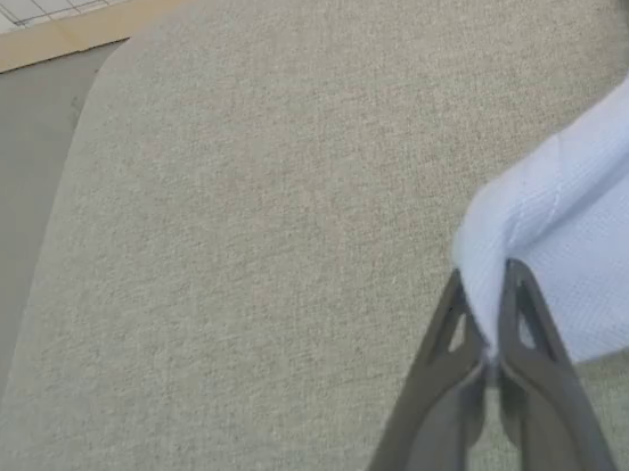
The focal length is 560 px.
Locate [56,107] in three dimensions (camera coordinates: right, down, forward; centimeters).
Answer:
(-40.3, -20.8, 103.1)

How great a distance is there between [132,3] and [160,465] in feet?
2.911

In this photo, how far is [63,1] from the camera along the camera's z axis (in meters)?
0.968

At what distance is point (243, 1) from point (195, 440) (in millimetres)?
252

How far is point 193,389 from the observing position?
9.26 inches

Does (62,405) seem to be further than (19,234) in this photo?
No

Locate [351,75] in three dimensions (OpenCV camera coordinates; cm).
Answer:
(1.8, -7.8, 27.5)

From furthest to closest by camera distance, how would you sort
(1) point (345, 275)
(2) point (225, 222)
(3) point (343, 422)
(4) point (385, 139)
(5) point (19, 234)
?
(5) point (19, 234)
(2) point (225, 222)
(4) point (385, 139)
(1) point (345, 275)
(3) point (343, 422)

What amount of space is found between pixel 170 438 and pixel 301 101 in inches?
6.24

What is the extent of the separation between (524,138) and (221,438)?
0.164 m

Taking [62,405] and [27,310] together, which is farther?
[27,310]

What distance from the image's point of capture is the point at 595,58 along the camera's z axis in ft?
0.708

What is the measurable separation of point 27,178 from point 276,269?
0.848 metres

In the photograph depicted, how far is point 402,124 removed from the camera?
245 millimetres

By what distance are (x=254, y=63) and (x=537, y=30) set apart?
151 mm

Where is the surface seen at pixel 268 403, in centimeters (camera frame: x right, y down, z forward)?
(-1.6, 6.2, 21.6)

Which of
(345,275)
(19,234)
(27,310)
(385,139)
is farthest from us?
(19,234)

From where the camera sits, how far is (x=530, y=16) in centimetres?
24.3

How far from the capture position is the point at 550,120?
0.691 ft

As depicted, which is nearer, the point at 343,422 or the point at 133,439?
the point at 343,422

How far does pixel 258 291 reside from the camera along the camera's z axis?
24.0cm

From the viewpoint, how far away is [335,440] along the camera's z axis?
0.645ft

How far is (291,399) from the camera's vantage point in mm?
212
